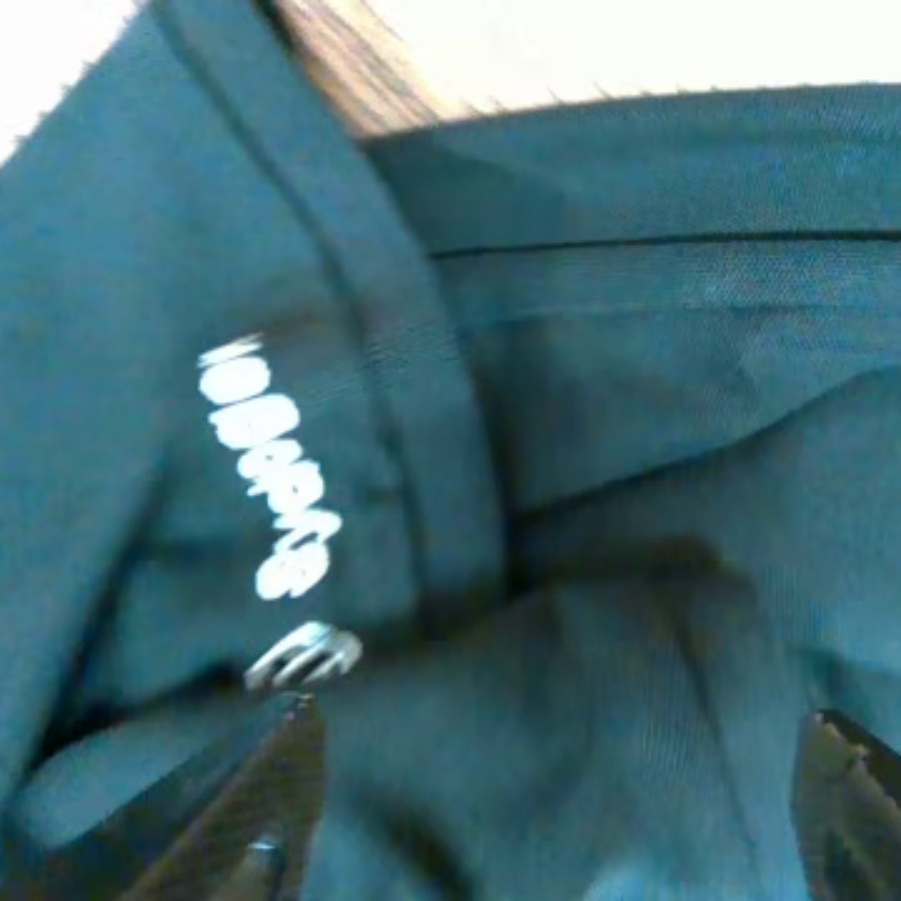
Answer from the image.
Is the gripper more to the left than the logo at 276,504 is? Reply YES or NO. Answer: NO
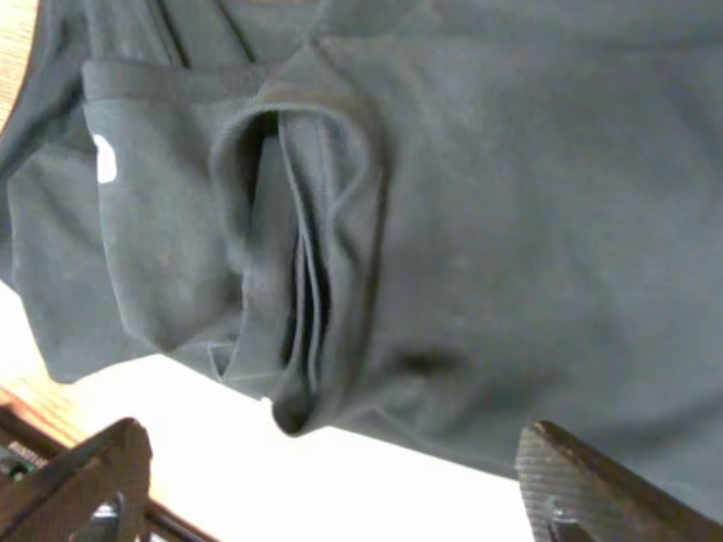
Is the gripper more to the left than the shirt at 520,222 is? Reply YES or NO. Answer: YES
